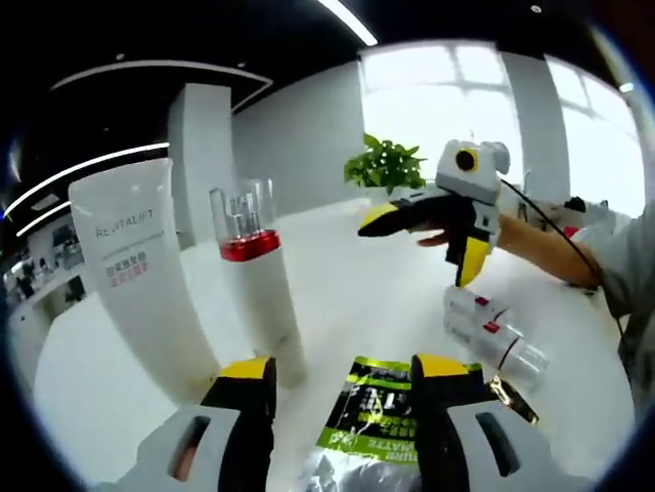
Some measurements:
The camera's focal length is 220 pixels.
Relative to the camera, the potted plant at (x=387, y=164) sits at a depth of 83.2cm.
As far as I can tell, the green sachet at (x=374, y=410) is 13.5cm from the camera.
The z-distance from the camera to the white bottle at (x=256, y=292) is 13.6cm.
The distance from the camera to the point at (x=491, y=218) is 18.1cm.
Comparing how far the white round table at (x=348, y=297) and the point at (x=382, y=101) are from the camera, the nearer is the white round table at (x=348, y=297).
